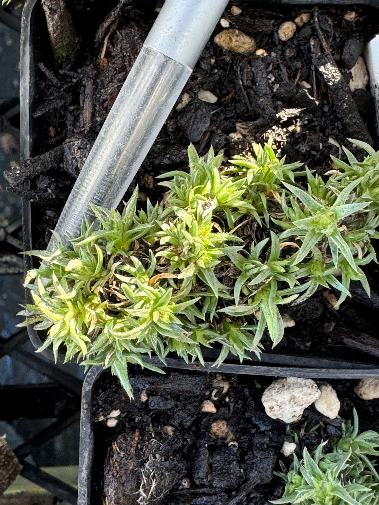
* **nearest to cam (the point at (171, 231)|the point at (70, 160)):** The point at (171, 231).
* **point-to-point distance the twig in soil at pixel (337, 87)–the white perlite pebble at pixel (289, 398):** 6 centimetres.
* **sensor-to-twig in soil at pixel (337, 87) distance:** 13 centimetres.
